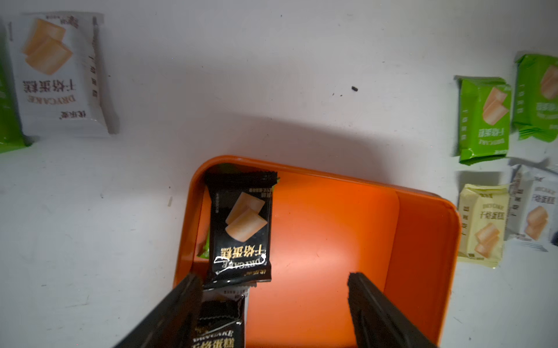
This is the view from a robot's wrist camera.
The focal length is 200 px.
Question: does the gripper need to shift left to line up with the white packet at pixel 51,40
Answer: yes

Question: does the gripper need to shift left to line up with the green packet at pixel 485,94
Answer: no

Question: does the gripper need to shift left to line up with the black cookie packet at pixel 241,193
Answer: yes

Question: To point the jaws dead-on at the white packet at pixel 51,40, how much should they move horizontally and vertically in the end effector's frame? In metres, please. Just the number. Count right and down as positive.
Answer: (-0.15, -0.10)

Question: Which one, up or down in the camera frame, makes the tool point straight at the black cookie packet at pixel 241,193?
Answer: up

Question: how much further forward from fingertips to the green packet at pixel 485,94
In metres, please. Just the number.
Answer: 0.13

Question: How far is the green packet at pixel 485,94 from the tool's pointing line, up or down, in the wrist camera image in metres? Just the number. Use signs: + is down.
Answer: -0.06

